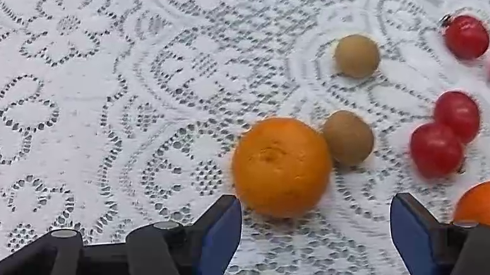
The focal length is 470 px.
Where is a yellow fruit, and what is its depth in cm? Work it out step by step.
Location: (350, 139)
Edge pixels: (328, 119), (366, 157)
Size in the image = √((366 - 328)² + (157 - 119)²) = 54 px
Actual size ≈ 2.8 cm
Distance from the camera = focal length × actual size / size in the image = 470 × 2.8 / 54 = 24.4 cm
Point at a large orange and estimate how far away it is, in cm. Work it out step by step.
Location: (280, 159)
Edge pixels: (270, 216), (291, 119)
Size in the image = √((291 - 270)² + (216 - 119)²) = 99 px
Actual size ≈ 4.5 cm
Distance from the camera = focal length × actual size / size in the image = 470 × 4.5 / 99 = 21.4 cm
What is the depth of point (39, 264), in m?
0.08
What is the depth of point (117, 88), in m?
0.24
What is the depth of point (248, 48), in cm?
28.9
